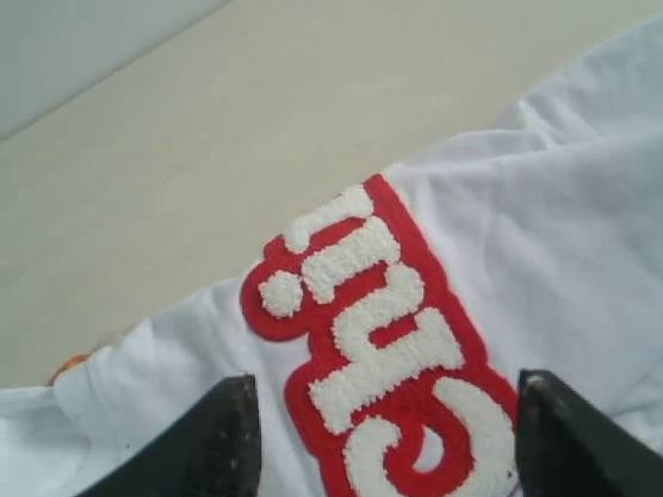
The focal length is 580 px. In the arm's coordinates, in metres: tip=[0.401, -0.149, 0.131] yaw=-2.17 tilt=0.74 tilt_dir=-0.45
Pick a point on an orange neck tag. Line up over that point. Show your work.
Orange neck tag: at (68, 362)
Spot straight below the gripper: (427, 456)
Offset right in the image: about -0.194 m
Offset up in the image: about 0.050 m
Image right, in the arm's axes = (cos(yaw), sin(yaw)) = (cos(-2.17), sin(-2.17)) = (-0.564, -0.826)
Image up, in the arm's axes = (-sin(yaw), cos(yaw)) = (0.826, -0.564)
Move = offset right * image right + offset up * image up = -0.194 * (-0.564, -0.826) + 0.050 * (0.826, -0.564) = (0.151, 0.132) m
New position = tip + move = (0.401, -0.149) + (0.151, 0.132) = (0.552, -0.017) m
Length of the move = sqrt(0.151^2 + 0.132^2) = 0.201 m
Lined up to begin with (within 0.02 m)? 0.201 >= 0.02, so no
